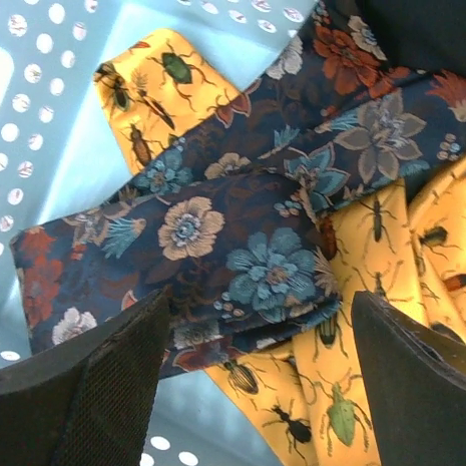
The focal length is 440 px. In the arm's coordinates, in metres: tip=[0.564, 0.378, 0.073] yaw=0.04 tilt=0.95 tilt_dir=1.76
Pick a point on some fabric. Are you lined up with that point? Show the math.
Fabric: pixel (160, 87)
Where the gripper would land, going straight down: (261, 298)
Offset right in the picture ~ -0.053 m
Offset up in the picture ~ 0.093 m
Picture right, in the arm's axes = (cos(yaw), sin(yaw)) = (cos(0.04), sin(0.04)) = (0.999, 0.040)
Picture up, in the arm's axes = (-sin(yaw), cos(yaw)) = (-0.040, 0.999)
Move = offset right * picture right + offset up * picture up = -0.053 * (0.999, 0.040) + 0.093 * (-0.040, 0.999) = (-0.057, 0.091) m
Target = tip + move = (0.564, 0.378) + (-0.057, 0.091) = (0.507, 0.469) m
Length of the move = sqrt((-0.057)**2 + 0.091**2) = 0.107 m
Lined up (within 0.02 m)? 0.107 >= 0.02, so no
